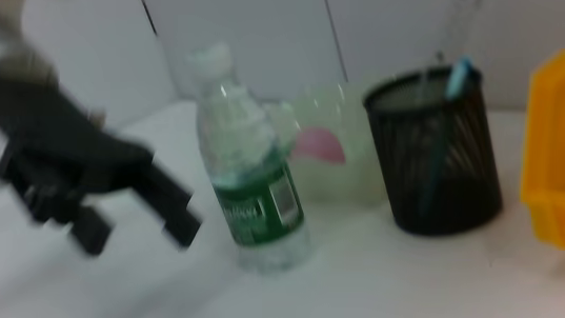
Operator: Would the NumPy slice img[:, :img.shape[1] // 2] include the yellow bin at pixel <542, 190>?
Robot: no
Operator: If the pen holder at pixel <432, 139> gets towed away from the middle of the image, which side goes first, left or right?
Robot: right
